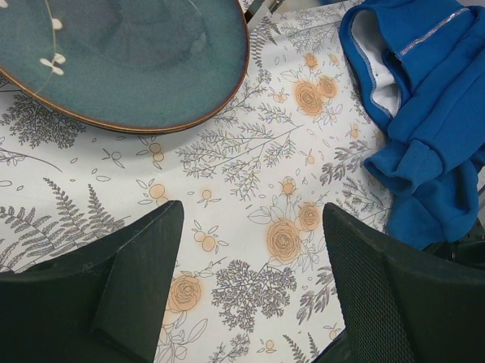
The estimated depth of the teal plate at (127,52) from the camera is 25.4 centimeters.
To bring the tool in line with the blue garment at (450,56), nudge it right.
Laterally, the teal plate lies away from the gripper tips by 10.1 centimeters left.
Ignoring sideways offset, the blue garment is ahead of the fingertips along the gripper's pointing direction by 32.9 centimeters.
